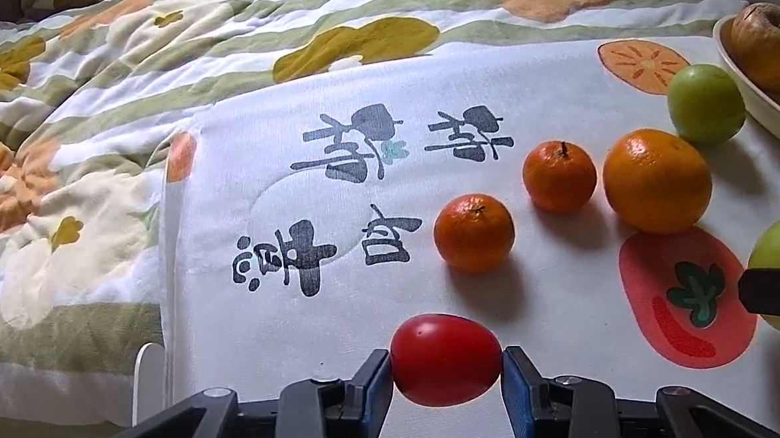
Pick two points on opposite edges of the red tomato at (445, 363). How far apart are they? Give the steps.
Real size ≈ 2.7 cm
Edge pixels: (445, 314), (445, 405)
Apparent size = 405 - 314 = 91 px
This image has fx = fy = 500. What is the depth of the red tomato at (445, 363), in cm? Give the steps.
Depth = focal length · real size / apparent size = 500 · 2.7 / 91 = 14.8 cm
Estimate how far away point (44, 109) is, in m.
0.657
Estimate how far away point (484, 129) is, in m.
0.299
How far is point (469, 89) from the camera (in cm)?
32.4
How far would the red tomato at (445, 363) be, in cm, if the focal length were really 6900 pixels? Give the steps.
Depth = focal length · real size / apparent size = 6900 · 2.7 / 91 = 204.7 cm
